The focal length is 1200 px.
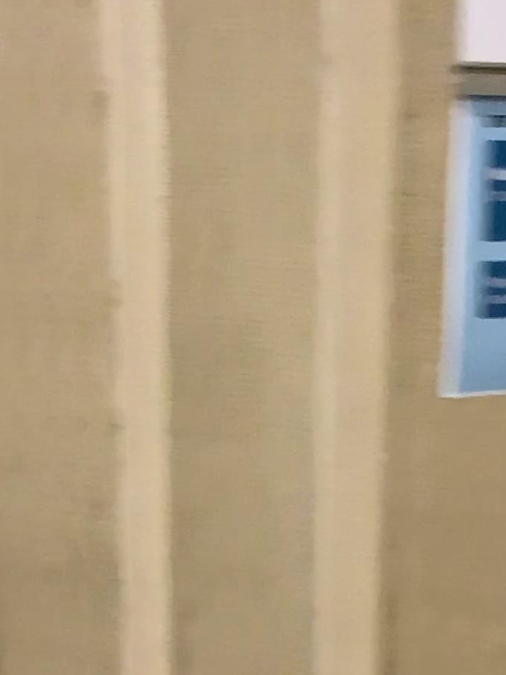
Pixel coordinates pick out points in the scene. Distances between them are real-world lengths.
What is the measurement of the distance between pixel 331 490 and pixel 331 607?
0.14 meters

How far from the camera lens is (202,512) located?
129 cm

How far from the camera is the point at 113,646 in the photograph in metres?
1.47

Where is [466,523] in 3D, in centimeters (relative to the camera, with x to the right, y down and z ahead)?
(22, 19, 121)

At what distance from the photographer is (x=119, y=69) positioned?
4.30 ft

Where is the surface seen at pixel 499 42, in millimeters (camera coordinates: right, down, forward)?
(229, -273, 1135)

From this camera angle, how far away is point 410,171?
1.14 m

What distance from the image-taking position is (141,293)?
52.4 inches

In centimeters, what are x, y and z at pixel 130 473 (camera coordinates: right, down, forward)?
(-14, 16, 140)

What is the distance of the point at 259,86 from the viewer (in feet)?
4.07

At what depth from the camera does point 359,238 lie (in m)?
1.21

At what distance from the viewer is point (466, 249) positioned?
1.16m

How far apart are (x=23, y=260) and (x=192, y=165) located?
246mm

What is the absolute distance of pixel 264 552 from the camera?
4.28ft
